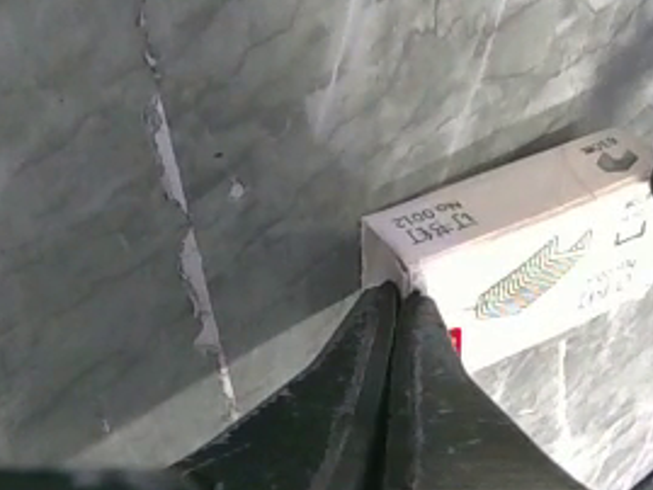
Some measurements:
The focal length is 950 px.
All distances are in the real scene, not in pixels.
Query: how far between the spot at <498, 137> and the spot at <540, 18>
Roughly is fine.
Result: Roughly 0.02 m in a straight line.
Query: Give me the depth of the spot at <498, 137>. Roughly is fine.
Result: Looks like 0.16 m.
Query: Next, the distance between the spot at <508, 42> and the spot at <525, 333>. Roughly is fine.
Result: 0.05 m
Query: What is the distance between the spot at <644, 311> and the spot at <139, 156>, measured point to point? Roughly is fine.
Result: It comes to 0.16 m.
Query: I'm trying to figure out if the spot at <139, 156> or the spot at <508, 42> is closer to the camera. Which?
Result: The spot at <139, 156> is nearer.
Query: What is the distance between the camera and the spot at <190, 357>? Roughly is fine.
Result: Looks like 0.14 m.
